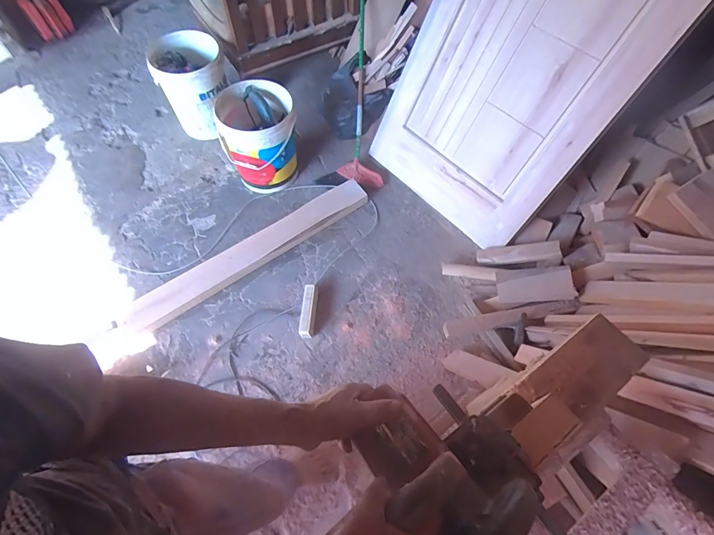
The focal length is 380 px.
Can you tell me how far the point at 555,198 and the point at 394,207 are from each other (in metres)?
0.668

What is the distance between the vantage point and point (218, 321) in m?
1.412

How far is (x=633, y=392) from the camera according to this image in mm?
889

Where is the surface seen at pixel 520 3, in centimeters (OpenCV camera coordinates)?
(54.9, -88.8, 126.1)

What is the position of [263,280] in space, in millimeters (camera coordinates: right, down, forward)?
(-372, 52, 1493)

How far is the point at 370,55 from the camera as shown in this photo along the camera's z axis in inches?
70.04

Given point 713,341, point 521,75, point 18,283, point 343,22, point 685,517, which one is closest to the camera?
point 685,517

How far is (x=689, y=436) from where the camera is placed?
77.0 centimetres

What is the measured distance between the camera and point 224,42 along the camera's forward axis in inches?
67.77

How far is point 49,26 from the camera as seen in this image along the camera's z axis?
6.260 ft

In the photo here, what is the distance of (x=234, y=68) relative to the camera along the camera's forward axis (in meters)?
1.831

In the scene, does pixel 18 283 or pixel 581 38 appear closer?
pixel 581 38

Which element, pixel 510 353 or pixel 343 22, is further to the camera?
pixel 343 22

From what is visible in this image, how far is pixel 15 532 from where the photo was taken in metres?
0.209

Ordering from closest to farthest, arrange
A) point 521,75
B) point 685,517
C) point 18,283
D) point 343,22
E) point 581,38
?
point 685,517 < point 581,38 < point 521,75 < point 18,283 < point 343,22

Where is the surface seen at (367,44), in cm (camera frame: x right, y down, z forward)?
(4.8, -104.2, 175.7)

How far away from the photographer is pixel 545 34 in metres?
1.245

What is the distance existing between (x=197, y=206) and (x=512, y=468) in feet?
5.150

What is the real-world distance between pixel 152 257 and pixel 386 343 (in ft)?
3.241

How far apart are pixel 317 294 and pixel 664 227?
3.984 feet

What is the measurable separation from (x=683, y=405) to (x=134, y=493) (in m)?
1.025

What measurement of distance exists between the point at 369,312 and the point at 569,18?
117.8 cm

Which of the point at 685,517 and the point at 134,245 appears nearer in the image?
the point at 685,517
